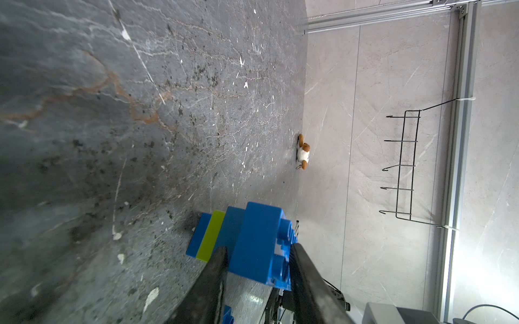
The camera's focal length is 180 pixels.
- How far is the blue block seen at (199,234) in front of your fingers, counting only the direction they point?
1. 38 mm 2. 19 mm
- 1.
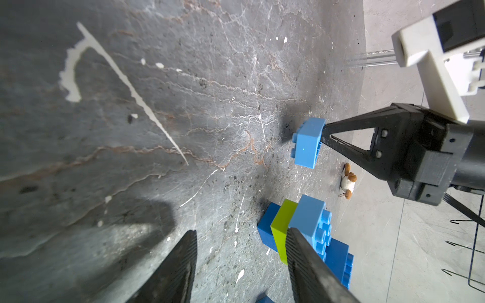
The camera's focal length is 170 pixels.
- How far is the blue brick seen at (265,231) in front of your fingers, counting only the direction they point?
1. 52 mm 2. 33 mm
- 1.
